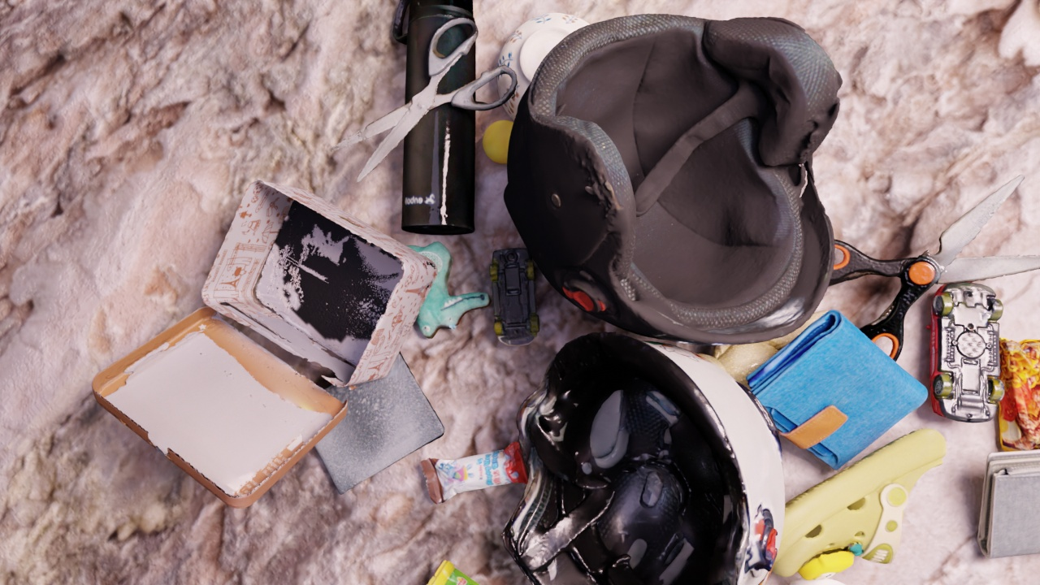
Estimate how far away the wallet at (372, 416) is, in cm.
71.7
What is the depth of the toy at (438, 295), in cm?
70.7
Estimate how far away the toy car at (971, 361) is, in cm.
63.9
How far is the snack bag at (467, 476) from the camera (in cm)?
69.6
